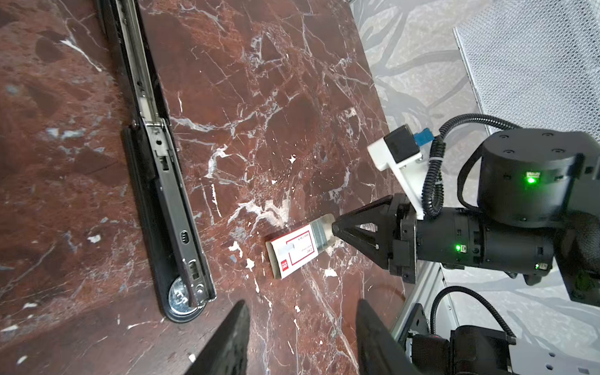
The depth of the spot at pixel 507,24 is 18.0 inches.
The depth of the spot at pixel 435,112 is 23.4 inches.
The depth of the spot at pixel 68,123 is 6.5 inches.
